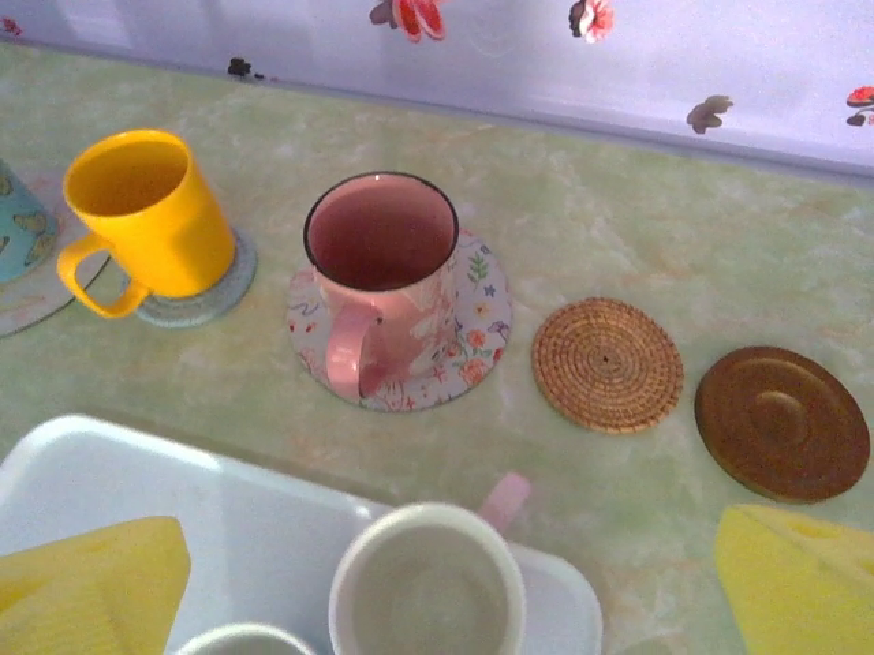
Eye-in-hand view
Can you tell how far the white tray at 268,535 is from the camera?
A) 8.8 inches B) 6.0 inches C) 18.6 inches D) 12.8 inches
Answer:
D
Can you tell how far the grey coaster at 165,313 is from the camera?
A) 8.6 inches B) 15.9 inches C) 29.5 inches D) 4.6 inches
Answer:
B
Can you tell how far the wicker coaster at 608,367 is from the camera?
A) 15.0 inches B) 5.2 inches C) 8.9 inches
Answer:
A
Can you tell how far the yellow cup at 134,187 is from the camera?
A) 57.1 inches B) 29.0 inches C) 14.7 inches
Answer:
C
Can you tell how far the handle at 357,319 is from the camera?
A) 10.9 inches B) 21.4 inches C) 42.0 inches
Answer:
A
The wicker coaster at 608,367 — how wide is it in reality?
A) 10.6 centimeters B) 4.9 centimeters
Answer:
A
